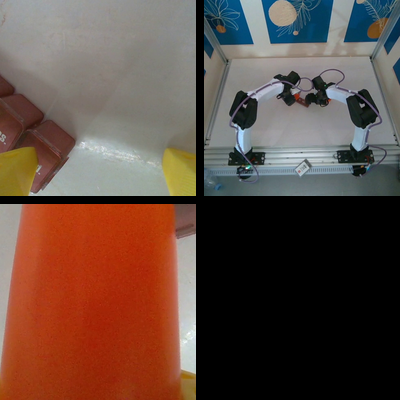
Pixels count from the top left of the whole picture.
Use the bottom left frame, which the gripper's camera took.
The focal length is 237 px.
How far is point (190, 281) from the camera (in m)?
0.128
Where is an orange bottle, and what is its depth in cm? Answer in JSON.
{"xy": [94, 298], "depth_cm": 5.7}
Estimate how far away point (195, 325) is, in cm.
13.6
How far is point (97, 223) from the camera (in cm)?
6.1
